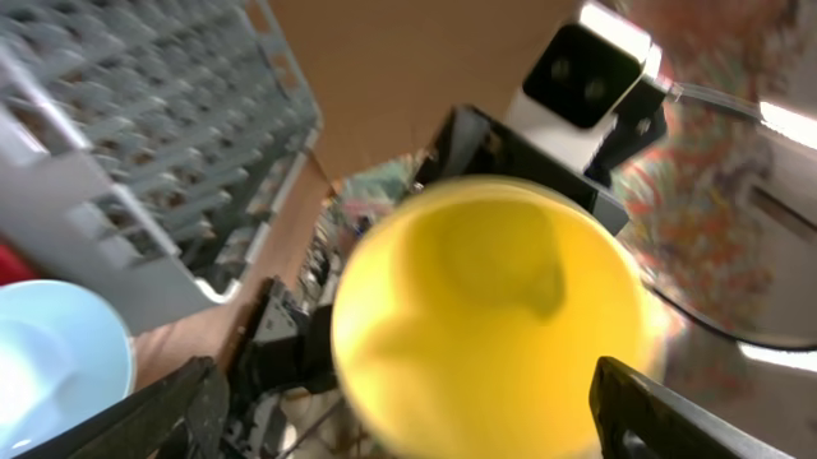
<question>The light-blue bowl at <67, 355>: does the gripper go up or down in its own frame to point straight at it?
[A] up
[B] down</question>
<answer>B</answer>
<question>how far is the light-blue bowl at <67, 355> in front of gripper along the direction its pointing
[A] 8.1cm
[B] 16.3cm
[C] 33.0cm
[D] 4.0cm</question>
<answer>B</answer>
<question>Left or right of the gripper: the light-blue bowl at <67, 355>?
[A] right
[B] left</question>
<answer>B</answer>
